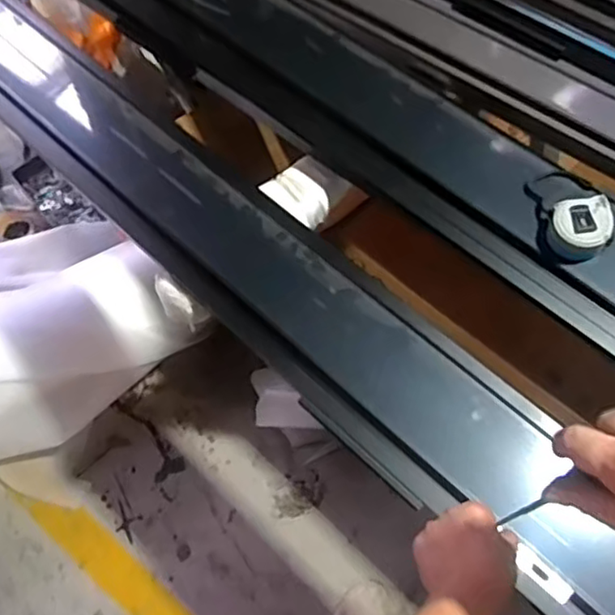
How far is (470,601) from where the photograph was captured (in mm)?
558

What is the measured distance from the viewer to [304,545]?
1.495m

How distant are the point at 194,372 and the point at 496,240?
3.654 ft

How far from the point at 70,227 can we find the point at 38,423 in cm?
66.3

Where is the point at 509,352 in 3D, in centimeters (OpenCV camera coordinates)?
(46.7, 10.4, 150.6)

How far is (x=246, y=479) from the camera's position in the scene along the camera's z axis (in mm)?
1585

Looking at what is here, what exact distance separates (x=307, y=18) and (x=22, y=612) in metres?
1.446

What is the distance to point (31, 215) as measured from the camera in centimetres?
199.0

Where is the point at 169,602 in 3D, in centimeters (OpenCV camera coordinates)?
(-32.2, 69.0, 148.8)

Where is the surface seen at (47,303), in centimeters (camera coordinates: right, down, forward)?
(-61.8, -0.9, 153.7)

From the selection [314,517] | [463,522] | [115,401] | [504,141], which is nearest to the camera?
[463,522]

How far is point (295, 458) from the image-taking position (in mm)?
1612

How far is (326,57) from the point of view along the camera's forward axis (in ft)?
3.060

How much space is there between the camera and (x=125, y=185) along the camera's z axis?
3.009 ft

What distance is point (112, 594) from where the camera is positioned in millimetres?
1507

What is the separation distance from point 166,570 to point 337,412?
100.0cm

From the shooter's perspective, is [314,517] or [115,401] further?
[115,401]

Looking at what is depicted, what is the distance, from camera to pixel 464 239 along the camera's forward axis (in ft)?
2.553

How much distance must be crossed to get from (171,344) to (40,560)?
0.614 metres

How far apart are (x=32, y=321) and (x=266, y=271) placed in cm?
91.4

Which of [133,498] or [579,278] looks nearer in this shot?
[579,278]

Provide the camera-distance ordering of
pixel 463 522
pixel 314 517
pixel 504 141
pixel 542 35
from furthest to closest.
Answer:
pixel 314 517, pixel 542 35, pixel 504 141, pixel 463 522
